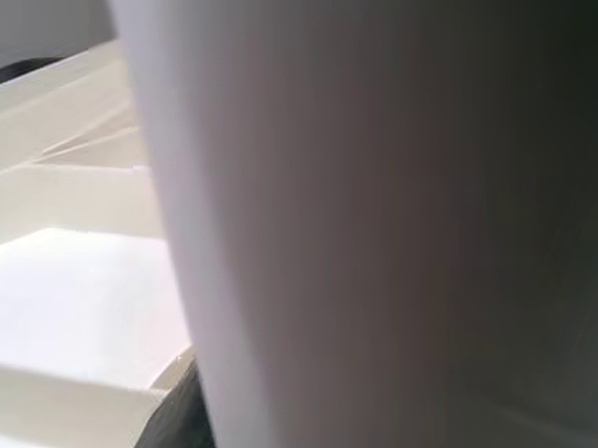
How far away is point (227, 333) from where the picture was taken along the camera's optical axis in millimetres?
76

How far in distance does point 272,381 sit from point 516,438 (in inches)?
1.12

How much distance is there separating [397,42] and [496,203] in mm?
18

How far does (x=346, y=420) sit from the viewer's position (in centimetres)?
6.3

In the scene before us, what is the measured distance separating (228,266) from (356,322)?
16mm

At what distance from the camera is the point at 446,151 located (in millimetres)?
52

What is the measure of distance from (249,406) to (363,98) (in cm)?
4.1

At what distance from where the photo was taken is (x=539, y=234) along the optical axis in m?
0.051

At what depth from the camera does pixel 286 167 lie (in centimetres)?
5.8

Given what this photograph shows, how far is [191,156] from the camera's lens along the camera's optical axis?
96 millimetres

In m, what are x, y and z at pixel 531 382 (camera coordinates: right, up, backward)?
(0.024, -0.016, -0.056)

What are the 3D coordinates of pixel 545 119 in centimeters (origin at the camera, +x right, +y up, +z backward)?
(2.2, 0.9, -4.9)

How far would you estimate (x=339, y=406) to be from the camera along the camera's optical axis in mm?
64

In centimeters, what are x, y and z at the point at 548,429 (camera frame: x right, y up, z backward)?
(2.6, -2.2, -5.7)

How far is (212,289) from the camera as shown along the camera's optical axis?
0.076 metres

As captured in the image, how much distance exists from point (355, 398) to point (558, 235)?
2.8 cm

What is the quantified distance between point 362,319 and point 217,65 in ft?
0.101

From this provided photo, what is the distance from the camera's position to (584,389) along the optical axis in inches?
2.21
